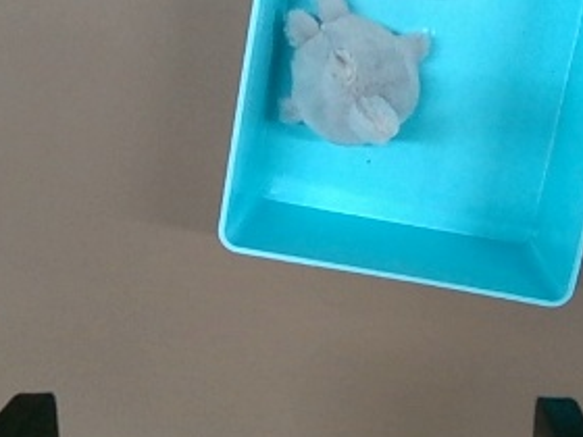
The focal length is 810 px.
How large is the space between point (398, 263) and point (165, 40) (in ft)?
0.798

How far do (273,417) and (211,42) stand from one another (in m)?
0.315

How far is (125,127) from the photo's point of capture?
635 millimetres

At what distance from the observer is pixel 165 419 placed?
705 mm

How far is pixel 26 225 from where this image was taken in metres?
0.665

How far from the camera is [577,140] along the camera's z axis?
0.557 metres

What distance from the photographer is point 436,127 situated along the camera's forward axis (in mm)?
614

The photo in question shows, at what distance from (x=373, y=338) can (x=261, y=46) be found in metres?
0.261

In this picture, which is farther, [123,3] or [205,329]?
[205,329]

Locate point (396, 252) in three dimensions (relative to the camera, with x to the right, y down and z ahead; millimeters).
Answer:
(76, 24, 580)

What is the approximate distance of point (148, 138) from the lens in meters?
0.636

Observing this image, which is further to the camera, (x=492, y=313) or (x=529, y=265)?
(x=492, y=313)

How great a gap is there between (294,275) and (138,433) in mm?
196

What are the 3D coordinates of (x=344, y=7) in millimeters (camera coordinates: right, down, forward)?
(38, -152, 566)

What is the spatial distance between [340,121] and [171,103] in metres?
0.150

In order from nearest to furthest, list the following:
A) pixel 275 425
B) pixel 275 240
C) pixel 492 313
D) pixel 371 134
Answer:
pixel 371 134 < pixel 275 240 < pixel 492 313 < pixel 275 425

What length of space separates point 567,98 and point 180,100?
295 millimetres

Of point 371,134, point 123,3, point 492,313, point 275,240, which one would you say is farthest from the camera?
point 492,313

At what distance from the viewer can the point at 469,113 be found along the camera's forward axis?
60.8 centimetres

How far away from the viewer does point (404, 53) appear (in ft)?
1.812

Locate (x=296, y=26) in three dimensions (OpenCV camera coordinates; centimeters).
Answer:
(0.4, -13.7, 56.4)

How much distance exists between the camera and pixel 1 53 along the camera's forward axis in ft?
2.053

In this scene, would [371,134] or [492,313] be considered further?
[492,313]
